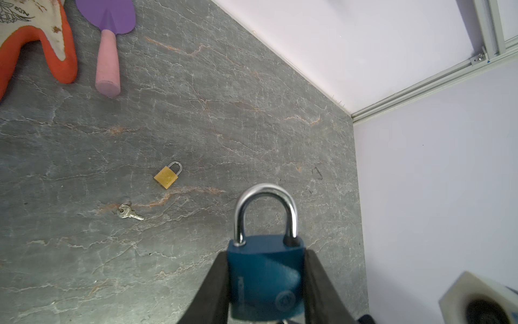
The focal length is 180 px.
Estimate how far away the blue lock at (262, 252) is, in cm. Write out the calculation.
Real size ≈ 3.6 cm
Opposite edges: (227, 252), (303, 252)
Size in pixels = 303 − 227 = 76 px
Depth = focal length × real size / size in pixels = 180 × 3.6 / 76 = 8.5 cm
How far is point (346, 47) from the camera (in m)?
0.543
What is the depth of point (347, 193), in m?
0.595
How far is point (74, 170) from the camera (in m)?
0.226
